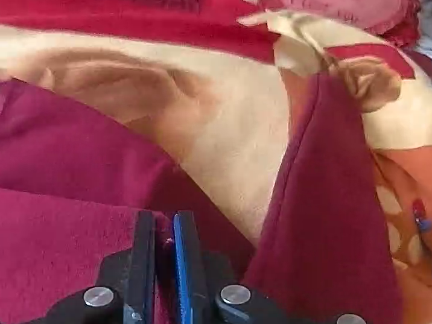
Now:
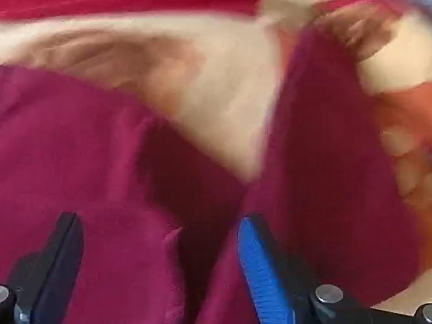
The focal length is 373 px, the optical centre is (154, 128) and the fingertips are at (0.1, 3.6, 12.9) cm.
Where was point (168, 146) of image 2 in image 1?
[180, 195]
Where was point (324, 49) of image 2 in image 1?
[336, 101]
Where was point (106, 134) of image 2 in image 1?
[115, 174]
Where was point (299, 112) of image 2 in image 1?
[307, 165]
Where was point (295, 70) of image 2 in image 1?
[307, 121]
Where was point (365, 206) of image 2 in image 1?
[353, 263]
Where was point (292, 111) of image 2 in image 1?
[300, 164]
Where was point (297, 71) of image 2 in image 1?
[309, 122]
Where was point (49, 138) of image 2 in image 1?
[54, 170]
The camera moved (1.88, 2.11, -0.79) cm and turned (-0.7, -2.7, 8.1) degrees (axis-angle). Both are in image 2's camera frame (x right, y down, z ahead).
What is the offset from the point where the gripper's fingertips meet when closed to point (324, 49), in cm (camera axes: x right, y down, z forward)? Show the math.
In image 1: (336, 101)
Lens distortion: noticeable, but triangulation still works here
With the camera's turn undone = (336, 101) rotated by (0.7, 2.7, -8.1) degrees = (352, 68)
Shift in x = 352 - 324 = 28 px
Pixels from centre = 352 - 154 = 198 px
Depth = (focal length * move right - pixels from centre * move ahead) / shift = (373 * 1.88 - 198 * (-0.79)) / 28 = (701.24 - (-156.42)) / 28 = 857.66 / 28 = 30.6 cm
Right of the camera ≈ 15.3 cm
Down from the camera ≈ -7.1 cm
From the fingertips = (right, down, depth) - fingertips = (15.3, -7.1, 30.6) - (0.1, 3.6, 12.9) = (15.2, -10.7, 17.7) cm
If I closed now, would that point be between the fingertips? no
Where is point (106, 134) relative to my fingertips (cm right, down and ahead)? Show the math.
In image 1: (115, 174)
Lens distortion: small
With the camera's turn undone = (115, 174) rotated by (0.7, 2.7, -8.1) degrees = (139, 173)
Shift in y = 173 - 134 = 39 px
Pixels from centre = 173 - 128 = 45 px
Depth = (focal length * move down - pixels from centre * move ahead) / shift = (373 * 2.11 - 45 * (-0.79)) / 39 = (787.03 - (-35.55)) / 39 = 822.58 / 39 = 21.1 cm
Right of the camera = (x - centre x) * depth / focal length = (106 - 154) * 21.1 / 373 = -2.7 cm
Down from the camera = (y - centre y) * depth / focal length = (134 - 128) * 21.1 / 373 = 0.3 cm
From the fingertips = (right, down, depth) - fingertips = (-2.7, 0.3, 21.1) - (0.1, 3.6, 12.9) = (-2.8, -3.3, 8.2) cm
If I closed now, would that point be between the fingertips? no
